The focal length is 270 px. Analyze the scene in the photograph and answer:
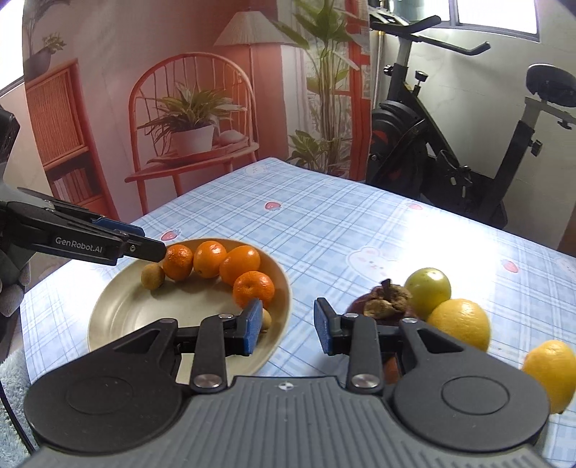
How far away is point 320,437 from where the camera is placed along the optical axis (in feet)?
0.131

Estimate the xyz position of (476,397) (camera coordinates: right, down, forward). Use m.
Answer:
(0.043, 0.036, 0.041)

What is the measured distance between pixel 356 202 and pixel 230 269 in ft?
0.786

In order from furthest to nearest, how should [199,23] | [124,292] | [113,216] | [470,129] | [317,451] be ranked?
1. [470,129]
2. [113,216]
3. [199,23]
4. [124,292]
5. [317,451]

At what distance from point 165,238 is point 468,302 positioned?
0.365 m

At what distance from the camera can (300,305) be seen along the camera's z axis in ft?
0.806

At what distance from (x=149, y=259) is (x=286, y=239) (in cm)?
17.7

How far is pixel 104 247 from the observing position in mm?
142

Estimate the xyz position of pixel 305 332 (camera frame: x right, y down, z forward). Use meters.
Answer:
(0.017, 0.080, 0.220)

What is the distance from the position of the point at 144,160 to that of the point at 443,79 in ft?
4.278

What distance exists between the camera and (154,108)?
2.217 feet

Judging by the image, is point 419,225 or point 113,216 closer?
point 419,225

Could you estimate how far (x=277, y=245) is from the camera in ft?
1.066

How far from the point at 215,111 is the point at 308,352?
78.7 cm

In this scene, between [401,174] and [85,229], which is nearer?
[85,229]

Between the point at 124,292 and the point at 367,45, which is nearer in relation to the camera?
the point at 124,292

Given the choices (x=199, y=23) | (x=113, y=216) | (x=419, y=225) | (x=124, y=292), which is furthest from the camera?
(x=113, y=216)

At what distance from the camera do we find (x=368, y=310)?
0.554 ft

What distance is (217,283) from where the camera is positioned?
0.882ft

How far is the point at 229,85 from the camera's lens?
29.23 inches

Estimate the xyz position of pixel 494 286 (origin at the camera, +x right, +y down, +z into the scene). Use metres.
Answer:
(0.235, 0.054, 0.232)

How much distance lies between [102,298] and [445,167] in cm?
85.9

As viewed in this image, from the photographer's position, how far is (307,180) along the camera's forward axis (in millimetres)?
486
